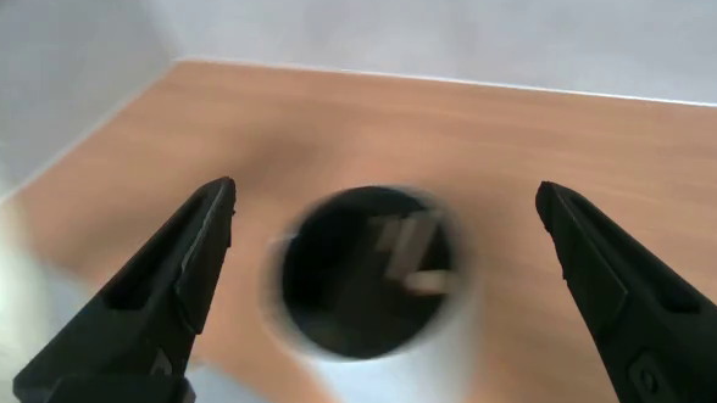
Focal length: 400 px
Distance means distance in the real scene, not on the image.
How distant is the spot at 357,161 from the spot at 560,74?
roughly 35.8 centimetres
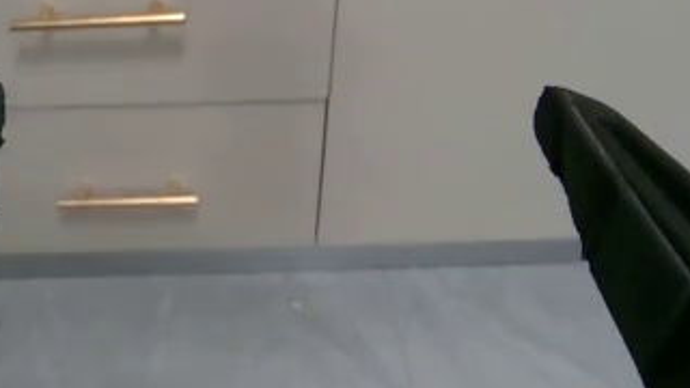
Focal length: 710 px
How distant is the spot at 432,89 from the spot at 367,7?
roughly 12.8 centimetres
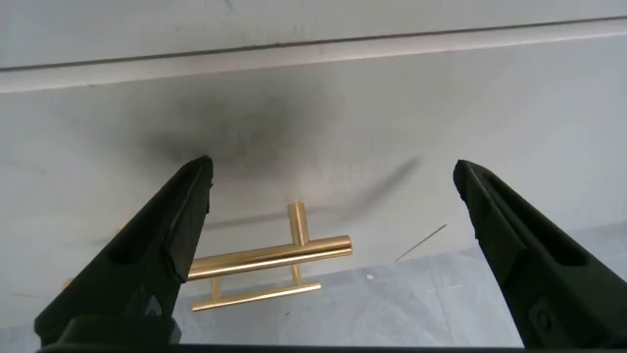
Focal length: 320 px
How distant is the spot at 353,324 from the spot at 490,304?
roughly 27.3 centimetres
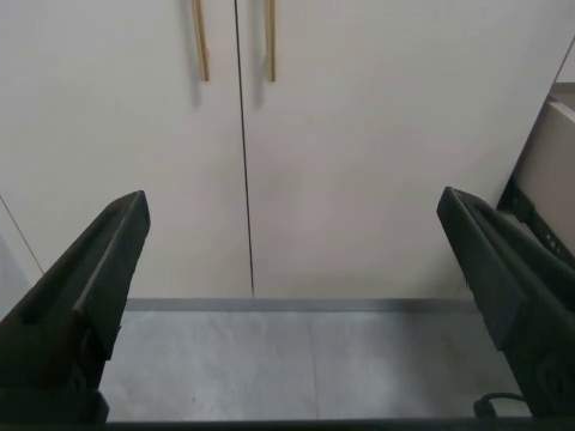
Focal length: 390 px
How distant is the spot at 229,369 from the spot at 342,131?
roughly 55.8 centimetres
